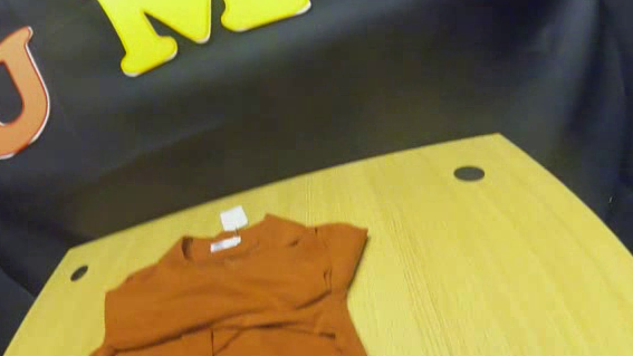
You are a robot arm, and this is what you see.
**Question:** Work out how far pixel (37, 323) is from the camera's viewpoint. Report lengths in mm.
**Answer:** Roughly 522mm from the viewpoint.

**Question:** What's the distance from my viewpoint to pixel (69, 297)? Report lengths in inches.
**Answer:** Its depth is about 22.6in.

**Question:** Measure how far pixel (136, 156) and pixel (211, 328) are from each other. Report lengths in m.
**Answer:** Roughly 0.448m in a straight line.

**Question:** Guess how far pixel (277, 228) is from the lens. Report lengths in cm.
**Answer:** It's roughly 56.4cm from the lens.

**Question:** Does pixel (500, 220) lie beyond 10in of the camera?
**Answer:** Yep

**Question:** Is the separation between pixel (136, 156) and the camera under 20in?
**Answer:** Nope

